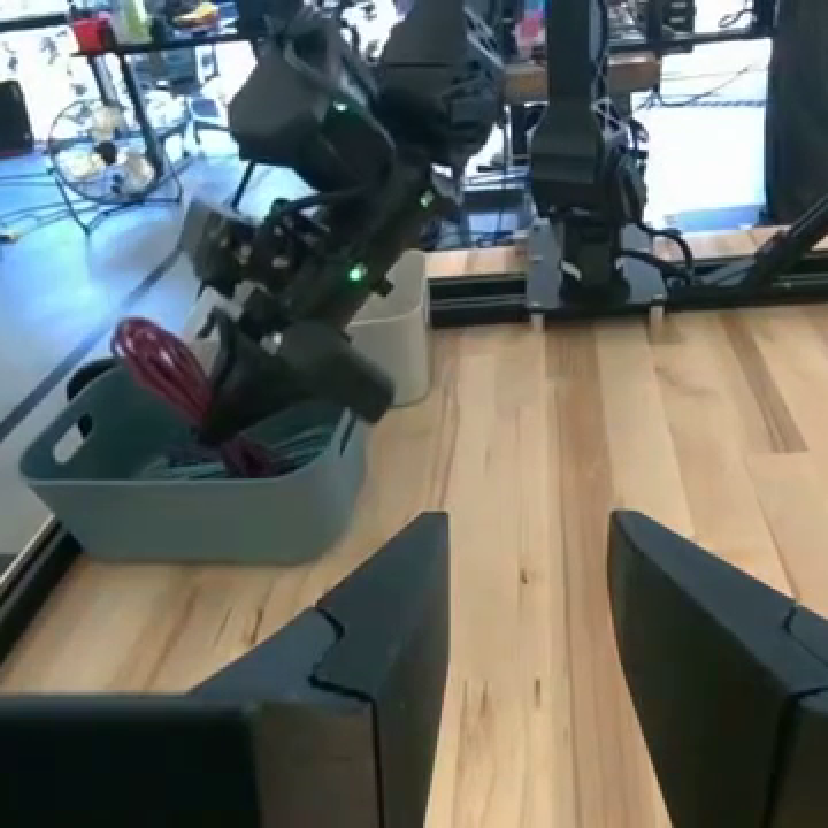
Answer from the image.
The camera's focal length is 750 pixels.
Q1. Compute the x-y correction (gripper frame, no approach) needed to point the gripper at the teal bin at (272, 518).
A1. 0.126 m to the left / 0.150 m down

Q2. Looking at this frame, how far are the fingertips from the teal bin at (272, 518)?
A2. 0.359 m

